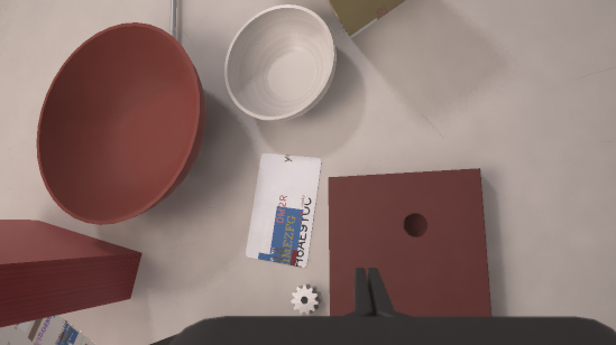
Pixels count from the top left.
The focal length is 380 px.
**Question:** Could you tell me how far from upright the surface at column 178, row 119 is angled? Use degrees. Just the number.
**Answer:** 90

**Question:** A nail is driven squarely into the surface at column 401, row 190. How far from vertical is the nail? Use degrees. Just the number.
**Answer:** 0

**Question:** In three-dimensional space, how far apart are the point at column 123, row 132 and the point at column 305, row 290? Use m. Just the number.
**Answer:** 0.233

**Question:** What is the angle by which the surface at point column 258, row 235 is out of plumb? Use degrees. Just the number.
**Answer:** 90

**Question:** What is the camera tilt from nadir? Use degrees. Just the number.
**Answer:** 23

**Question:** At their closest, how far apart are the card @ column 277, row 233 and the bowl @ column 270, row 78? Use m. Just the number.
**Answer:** 0.029

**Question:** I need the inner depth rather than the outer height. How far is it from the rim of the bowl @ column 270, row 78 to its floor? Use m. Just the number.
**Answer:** 0.026

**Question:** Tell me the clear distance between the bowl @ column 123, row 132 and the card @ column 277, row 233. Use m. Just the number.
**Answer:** 0.047

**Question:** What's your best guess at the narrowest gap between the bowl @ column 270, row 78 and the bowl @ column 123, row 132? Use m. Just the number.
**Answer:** 0.018

